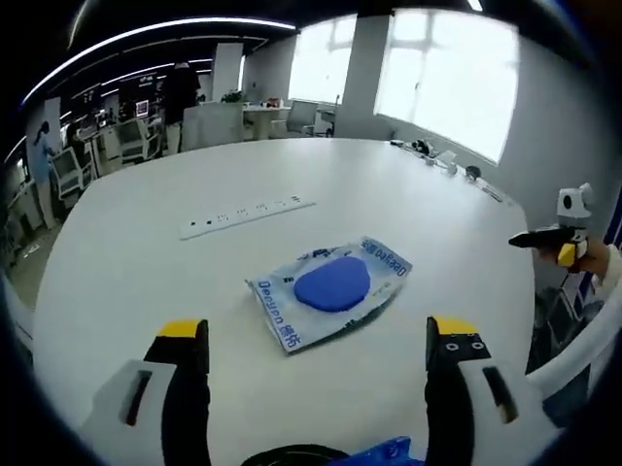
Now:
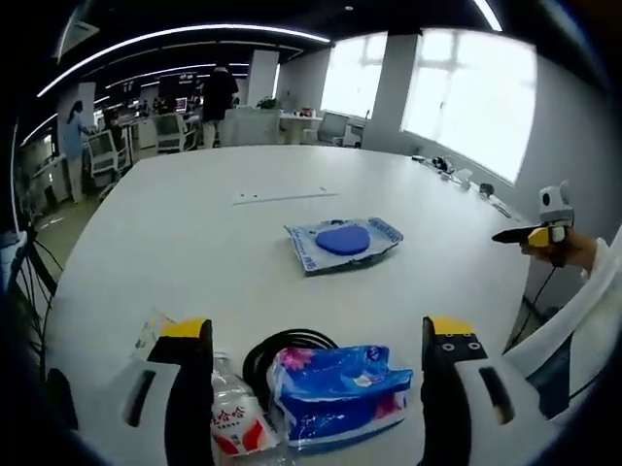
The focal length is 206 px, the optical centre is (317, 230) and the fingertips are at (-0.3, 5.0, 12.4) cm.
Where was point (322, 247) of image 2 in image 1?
[304, 302]
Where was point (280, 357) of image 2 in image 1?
out of view
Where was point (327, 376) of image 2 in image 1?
out of view
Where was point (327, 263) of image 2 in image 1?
[314, 333]
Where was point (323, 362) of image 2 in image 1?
out of view
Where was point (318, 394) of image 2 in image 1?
out of view
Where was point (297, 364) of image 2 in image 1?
out of view
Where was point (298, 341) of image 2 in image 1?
[294, 457]
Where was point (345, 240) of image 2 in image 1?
[336, 286]
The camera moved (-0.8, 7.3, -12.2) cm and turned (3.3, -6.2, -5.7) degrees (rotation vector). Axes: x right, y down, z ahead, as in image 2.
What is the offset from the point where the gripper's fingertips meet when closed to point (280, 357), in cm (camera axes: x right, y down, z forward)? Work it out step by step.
Match in image 1: out of view, so can't triangulate
Estimated depth ≈ 16.8 cm
Right of the camera ≈ -3.6 cm
Down from the camera ≈ 12.2 cm
Offset = (right, down, depth) − fingertips = (-3.6, 12.2, 16.8) − (-0.3, 5.0, 12.4) = (-3.3, 7.2, 4.4) cm
Would the fingertips close on that exact spot? no
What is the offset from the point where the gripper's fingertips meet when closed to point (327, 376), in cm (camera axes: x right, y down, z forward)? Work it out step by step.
Match in image 1: out of view, so can't triangulate
Estimated depth ≈ 15.8 cm
Right of the camera ≈ 0.9 cm
Down from the camera ≈ 13.7 cm
Offset = (right, down, depth) − fingertips = (0.9, 13.7, 15.8) − (-0.3, 5.0, 12.4) = (1.2, 8.7, 3.4) cm
Would the fingertips close on that exact spot? no
